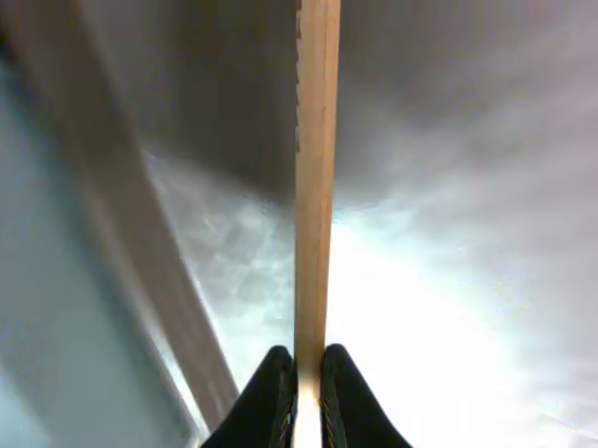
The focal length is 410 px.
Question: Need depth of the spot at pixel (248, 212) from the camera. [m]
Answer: ~0.128 meters

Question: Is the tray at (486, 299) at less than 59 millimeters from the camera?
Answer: no

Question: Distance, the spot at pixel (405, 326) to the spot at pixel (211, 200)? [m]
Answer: ~0.080 meters

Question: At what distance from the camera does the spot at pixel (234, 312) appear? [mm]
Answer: ~141 millimeters

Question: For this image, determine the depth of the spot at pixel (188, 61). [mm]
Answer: ~112 millimeters

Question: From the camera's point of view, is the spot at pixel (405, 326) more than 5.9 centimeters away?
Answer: yes

